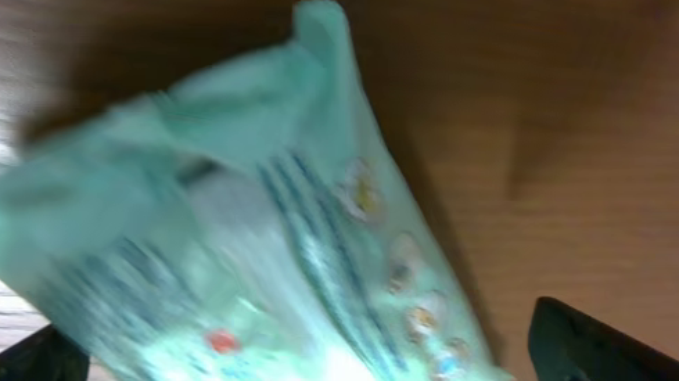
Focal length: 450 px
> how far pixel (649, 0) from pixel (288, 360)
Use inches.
4.7 inches
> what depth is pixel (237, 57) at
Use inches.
3.6 inches
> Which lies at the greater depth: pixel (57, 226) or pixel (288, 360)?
Pixel (288, 360)
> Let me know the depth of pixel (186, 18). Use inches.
3.4 inches
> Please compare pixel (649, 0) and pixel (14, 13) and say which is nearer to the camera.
Pixel (14, 13)
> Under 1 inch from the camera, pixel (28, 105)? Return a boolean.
False
